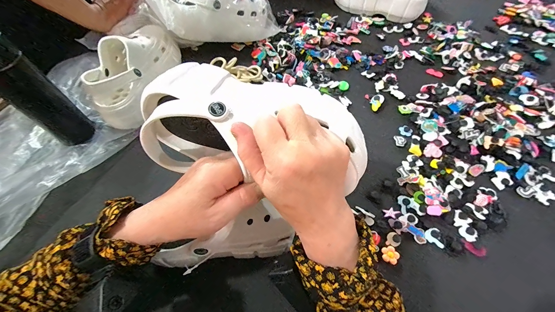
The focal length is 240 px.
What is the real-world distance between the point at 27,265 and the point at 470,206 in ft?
1.90

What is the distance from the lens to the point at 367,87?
52.5 centimetres

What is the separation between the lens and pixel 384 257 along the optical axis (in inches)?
13.19

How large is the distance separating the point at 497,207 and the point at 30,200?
0.73 meters

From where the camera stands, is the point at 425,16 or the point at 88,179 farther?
the point at 425,16

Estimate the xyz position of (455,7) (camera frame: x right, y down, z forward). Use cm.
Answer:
(63.8, -53.3, 85.6)

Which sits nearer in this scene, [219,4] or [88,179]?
[88,179]

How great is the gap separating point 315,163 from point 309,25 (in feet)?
1.92

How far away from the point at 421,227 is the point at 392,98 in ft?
0.90

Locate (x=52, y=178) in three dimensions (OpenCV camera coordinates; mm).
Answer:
(-363, 36, 384)

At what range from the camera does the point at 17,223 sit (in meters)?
0.37

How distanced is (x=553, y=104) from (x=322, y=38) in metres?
0.50

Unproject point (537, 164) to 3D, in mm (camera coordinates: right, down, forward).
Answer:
(445, 14, 407)

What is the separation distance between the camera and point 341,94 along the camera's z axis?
1.678 ft

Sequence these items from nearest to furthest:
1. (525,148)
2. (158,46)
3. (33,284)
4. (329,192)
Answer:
1. (329,192)
2. (33,284)
3. (525,148)
4. (158,46)

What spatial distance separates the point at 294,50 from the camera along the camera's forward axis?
57.1cm

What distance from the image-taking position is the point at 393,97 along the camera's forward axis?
506mm

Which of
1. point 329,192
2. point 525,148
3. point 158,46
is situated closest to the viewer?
point 329,192

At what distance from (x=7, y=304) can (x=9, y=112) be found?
1.379ft

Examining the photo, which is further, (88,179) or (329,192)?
(88,179)

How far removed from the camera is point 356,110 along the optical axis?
0.49m

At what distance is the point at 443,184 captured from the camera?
396mm

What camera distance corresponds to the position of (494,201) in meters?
0.38
